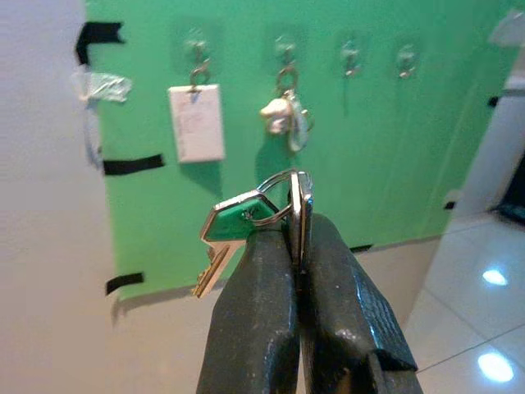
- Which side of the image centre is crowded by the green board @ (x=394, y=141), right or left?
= right
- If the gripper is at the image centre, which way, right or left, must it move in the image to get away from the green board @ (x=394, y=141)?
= left
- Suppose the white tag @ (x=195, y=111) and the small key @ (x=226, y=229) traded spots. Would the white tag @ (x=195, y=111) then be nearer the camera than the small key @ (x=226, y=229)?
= yes
